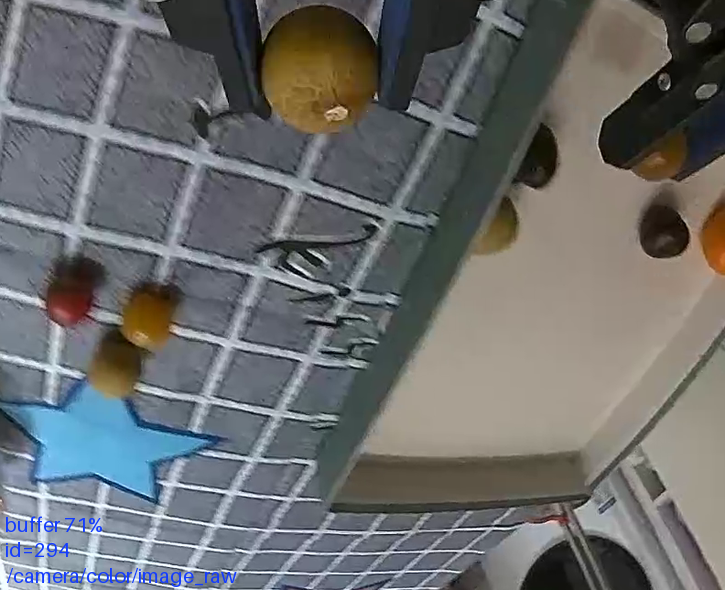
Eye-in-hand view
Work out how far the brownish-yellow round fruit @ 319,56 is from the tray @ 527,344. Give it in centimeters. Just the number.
23.0
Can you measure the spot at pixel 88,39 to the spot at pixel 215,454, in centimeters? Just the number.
22.8
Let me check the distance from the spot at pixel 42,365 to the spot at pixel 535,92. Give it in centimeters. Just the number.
24.3
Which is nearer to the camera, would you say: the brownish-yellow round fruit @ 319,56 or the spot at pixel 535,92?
brownish-yellow round fruit @ 319,56
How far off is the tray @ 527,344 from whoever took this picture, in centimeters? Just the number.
29.5
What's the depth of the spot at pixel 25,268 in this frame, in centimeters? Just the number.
20.3
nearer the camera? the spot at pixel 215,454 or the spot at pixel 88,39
spot at pixel 88,39
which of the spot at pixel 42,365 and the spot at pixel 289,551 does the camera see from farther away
spot at pixel 289,551
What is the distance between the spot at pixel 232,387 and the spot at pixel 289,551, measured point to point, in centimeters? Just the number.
20.6
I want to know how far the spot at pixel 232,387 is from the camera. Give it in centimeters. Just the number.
27.0
